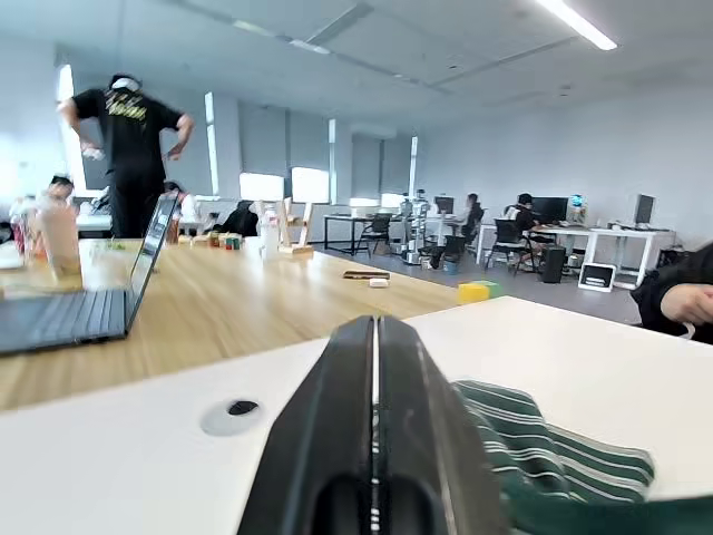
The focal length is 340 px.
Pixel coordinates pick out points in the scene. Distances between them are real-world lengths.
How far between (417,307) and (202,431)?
448 mm

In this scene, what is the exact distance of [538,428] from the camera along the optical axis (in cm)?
26.0

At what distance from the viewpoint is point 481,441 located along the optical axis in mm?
61

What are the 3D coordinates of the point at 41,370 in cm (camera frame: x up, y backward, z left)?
(-8.5, -35.4, 34.1)

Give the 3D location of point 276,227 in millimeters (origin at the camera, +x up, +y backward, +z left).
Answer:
(194, -1049, 271)

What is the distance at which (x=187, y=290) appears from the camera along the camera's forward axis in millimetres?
651

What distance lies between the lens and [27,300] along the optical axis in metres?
0.531

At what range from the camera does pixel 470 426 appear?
0.063m

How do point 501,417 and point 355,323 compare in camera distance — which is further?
point 501,417

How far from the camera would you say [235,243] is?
110.6 cm

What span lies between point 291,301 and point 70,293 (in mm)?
363

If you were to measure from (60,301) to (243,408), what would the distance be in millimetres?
439

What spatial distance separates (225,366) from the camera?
0.371 meters

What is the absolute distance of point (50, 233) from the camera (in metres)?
0.726

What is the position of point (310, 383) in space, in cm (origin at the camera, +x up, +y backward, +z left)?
(-1.9, -6.7, 1.1)

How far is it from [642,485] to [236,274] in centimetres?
76.9

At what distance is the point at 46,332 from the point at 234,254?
24.13 inches

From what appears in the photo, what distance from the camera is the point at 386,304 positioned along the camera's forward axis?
65.0 centimetres
